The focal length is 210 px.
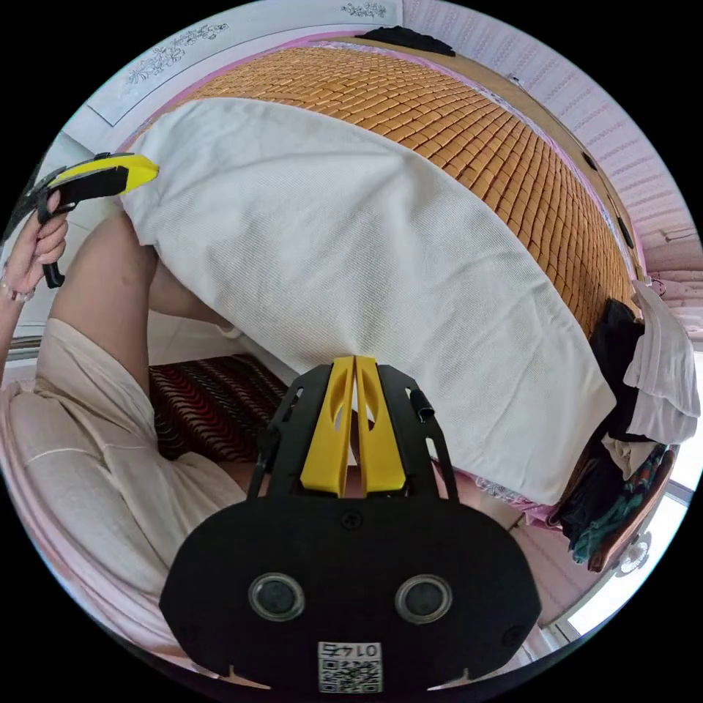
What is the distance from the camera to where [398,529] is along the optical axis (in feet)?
0.134

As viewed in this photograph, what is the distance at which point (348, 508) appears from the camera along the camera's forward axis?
0.152 ft

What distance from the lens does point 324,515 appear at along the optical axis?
4.4cm

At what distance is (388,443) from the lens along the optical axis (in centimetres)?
7.1

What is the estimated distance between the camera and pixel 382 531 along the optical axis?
0.041 meters

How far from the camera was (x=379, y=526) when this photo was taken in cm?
4.2

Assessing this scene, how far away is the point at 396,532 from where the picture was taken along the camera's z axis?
4.0 cm

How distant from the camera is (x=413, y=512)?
1.74 inches
